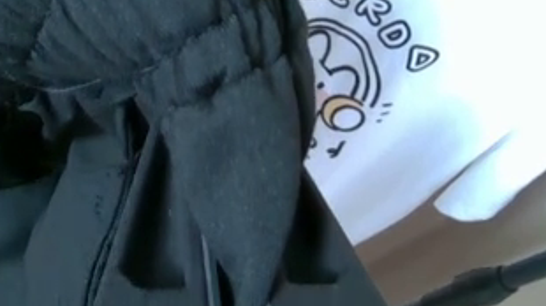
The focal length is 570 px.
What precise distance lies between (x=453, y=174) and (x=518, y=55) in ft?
0.582

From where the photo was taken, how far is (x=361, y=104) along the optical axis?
0.681 metres

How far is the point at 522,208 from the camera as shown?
0.727 metres

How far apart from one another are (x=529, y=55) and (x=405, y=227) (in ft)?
1.245

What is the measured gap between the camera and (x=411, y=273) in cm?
89.7

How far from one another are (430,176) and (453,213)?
0.053 m

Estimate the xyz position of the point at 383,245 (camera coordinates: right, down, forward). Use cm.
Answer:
(16.7, 14.4, 94.8)

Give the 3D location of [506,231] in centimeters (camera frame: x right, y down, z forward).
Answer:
(27.5, 9.3, 74.9)

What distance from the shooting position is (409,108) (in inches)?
26.43

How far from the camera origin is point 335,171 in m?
0.769

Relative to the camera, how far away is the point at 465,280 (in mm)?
552

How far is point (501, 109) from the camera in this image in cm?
64.3

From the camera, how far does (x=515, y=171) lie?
0.669 m

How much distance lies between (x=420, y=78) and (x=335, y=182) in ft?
0.662

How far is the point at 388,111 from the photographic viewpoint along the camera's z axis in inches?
26.77

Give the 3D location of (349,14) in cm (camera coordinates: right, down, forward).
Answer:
(8.0, -15.2, 63.7)

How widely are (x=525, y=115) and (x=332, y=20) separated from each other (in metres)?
0.221
